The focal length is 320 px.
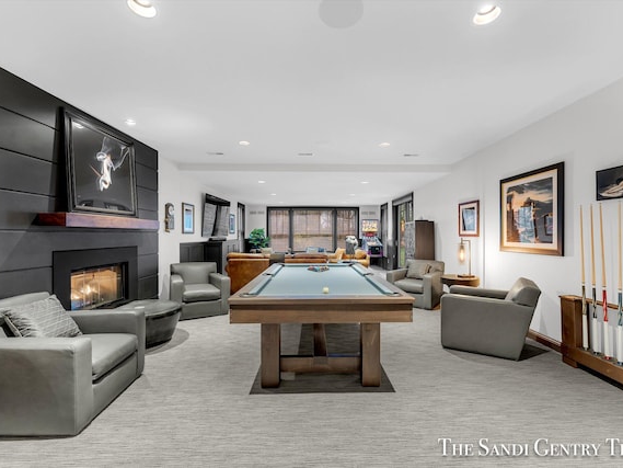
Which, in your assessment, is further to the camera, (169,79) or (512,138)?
(512,138)

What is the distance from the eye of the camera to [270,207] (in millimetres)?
12899

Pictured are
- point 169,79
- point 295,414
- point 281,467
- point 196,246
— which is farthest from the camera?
point 196,246

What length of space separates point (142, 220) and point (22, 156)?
1.53 meters

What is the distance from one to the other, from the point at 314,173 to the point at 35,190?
4223 mm

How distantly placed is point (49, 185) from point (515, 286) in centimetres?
476

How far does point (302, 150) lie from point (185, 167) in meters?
2.32

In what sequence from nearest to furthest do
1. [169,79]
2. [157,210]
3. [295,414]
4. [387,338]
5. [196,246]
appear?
1. [295,414]
2. [169,79]
3. [387,338]
4. [157,210]
5. [196,246]

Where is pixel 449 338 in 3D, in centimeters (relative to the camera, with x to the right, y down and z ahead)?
(152, 114, 351)

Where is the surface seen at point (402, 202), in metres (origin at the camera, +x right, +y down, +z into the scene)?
(2.73, -0.95, 9.59)

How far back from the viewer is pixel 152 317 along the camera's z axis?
11.7 ft

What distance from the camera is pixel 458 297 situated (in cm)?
345

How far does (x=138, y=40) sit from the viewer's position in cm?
216

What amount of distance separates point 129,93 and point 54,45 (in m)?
0.76

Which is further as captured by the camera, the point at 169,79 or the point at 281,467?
the point at 169,79

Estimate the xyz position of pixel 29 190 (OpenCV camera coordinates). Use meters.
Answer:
(-2.41, -0.37, 2.82)

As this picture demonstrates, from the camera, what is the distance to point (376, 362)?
264 cm

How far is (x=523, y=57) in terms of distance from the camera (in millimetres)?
2313

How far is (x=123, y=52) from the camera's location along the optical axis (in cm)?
232

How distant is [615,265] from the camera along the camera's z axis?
280 cm

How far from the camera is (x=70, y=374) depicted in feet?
6.72

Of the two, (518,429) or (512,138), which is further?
(512,138)

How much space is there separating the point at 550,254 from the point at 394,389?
2.42 meters
